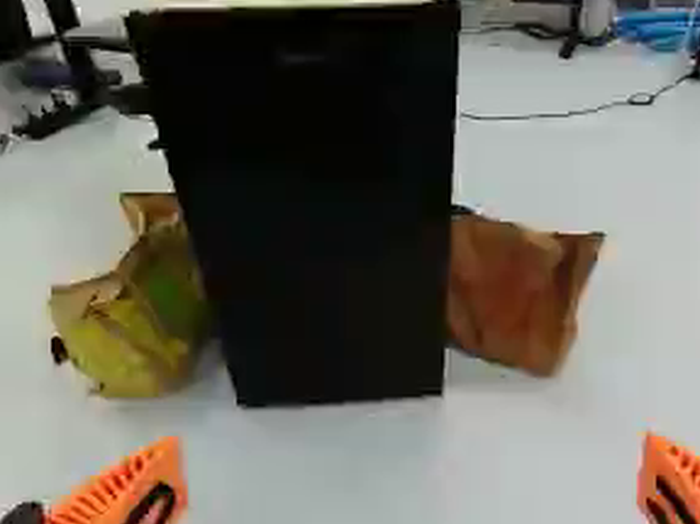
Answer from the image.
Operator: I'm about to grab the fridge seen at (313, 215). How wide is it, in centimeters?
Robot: 44.6
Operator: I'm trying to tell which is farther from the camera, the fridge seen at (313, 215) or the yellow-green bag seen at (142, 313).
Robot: yellow-green bag
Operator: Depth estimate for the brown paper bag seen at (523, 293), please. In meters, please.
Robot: 1.321
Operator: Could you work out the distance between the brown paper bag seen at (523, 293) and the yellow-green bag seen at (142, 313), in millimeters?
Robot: 851
